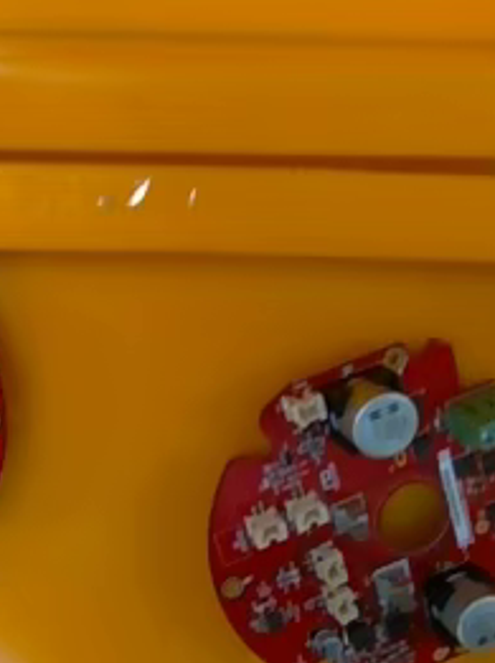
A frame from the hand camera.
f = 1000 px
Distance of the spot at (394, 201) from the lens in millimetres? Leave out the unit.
179
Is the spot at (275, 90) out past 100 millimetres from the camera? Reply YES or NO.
YES
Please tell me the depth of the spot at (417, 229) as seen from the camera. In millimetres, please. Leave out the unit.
181
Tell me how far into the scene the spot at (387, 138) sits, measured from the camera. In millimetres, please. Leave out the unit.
177
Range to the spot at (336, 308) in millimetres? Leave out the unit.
251
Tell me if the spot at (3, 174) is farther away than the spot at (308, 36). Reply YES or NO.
NO
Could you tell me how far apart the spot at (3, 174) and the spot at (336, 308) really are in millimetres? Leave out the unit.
106
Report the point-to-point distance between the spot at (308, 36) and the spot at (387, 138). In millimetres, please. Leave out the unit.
66
